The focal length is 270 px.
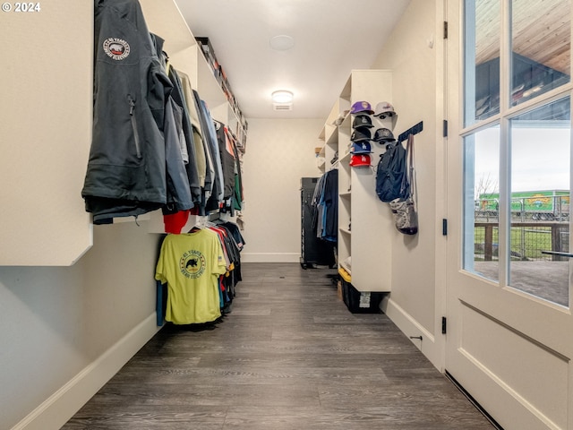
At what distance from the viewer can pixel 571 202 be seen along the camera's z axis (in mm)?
920

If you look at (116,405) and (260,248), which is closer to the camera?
(116,405)

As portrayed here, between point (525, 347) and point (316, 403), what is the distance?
0.96m

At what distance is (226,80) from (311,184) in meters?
1.99

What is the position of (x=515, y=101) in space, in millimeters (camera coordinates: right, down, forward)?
(979, -485, 1146)

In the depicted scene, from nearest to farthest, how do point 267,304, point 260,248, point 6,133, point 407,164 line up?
point 6,133 → point 407,164 → point 267,304 → point 260,248

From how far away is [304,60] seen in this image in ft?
9.68

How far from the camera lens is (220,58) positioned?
2932mm

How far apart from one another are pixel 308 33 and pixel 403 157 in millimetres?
1467

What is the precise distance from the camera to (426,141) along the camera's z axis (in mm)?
1837

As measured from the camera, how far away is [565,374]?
36.3 inches

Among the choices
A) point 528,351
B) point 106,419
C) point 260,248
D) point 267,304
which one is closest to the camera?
point 528,351

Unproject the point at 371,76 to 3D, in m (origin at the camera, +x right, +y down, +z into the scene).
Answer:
(0.76, -1.24, 2.40)

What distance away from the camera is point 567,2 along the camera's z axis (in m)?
0.95

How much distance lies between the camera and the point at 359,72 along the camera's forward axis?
94.5 inches

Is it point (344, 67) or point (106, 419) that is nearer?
point (106, 419)

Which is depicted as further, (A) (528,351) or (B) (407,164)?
(B) (407,164)

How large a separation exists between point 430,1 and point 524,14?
0.91 m

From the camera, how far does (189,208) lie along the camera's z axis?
3.63 ft

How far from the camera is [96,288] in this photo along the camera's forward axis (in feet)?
4.77

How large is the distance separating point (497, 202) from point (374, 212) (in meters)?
1.18

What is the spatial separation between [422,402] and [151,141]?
5.66 feet

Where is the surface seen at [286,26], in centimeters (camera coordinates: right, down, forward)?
(0, -168, 238)
